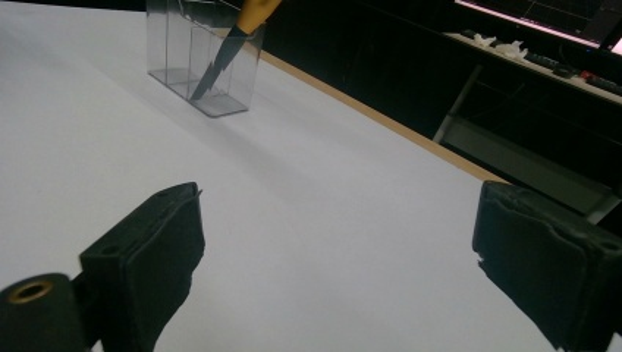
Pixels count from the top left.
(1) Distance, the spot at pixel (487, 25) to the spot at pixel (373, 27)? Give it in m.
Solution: 0.50
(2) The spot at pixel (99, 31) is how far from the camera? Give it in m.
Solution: 0.45
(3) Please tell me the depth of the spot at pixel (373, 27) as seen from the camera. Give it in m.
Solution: 1.50
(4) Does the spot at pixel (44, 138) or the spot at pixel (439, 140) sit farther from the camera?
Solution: spot at pixel (439, 140)
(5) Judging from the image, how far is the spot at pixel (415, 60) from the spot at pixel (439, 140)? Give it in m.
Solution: 0.42
